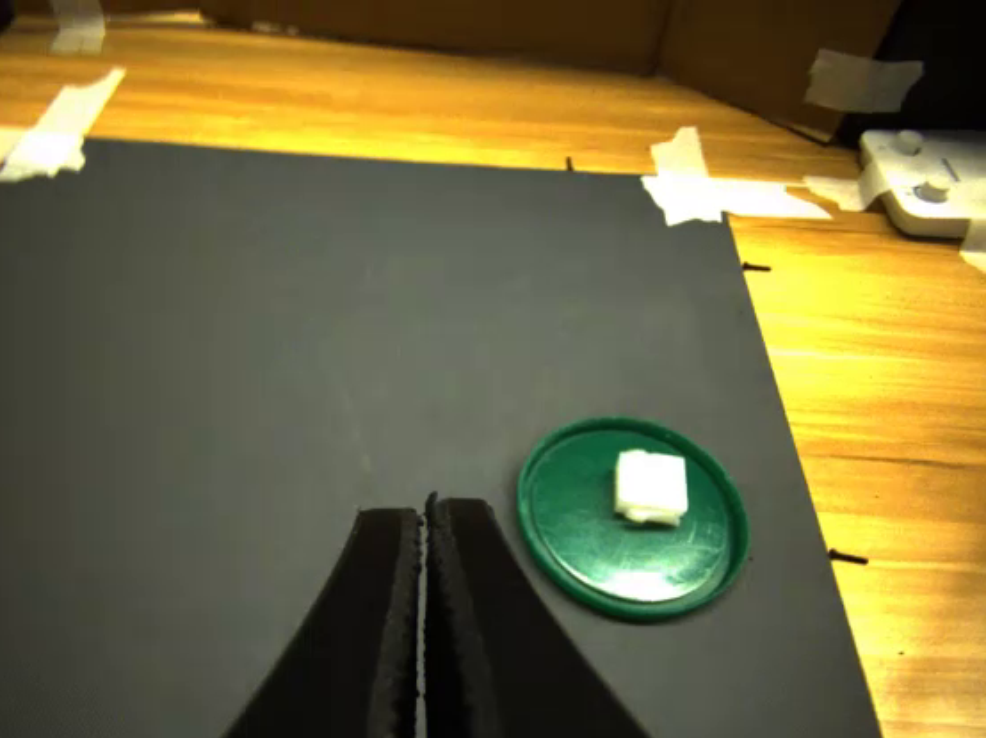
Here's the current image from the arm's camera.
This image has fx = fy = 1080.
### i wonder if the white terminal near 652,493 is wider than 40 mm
no

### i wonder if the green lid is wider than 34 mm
yes

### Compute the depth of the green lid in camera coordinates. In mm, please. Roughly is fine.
329 mm

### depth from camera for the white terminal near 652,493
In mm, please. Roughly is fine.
337 mm

